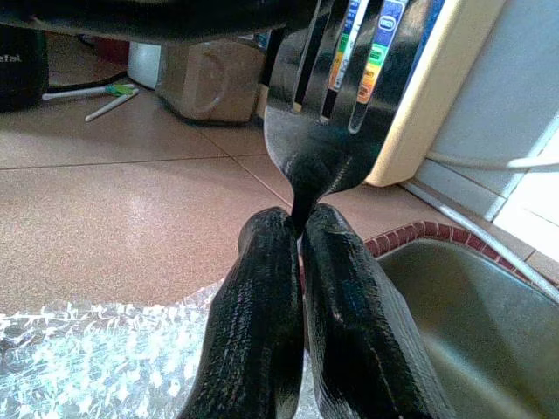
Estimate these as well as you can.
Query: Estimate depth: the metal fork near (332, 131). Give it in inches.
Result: approximately 3.9 in
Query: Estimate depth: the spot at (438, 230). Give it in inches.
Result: approximately 15.6 in
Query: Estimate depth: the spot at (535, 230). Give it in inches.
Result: approximately 16.5 in
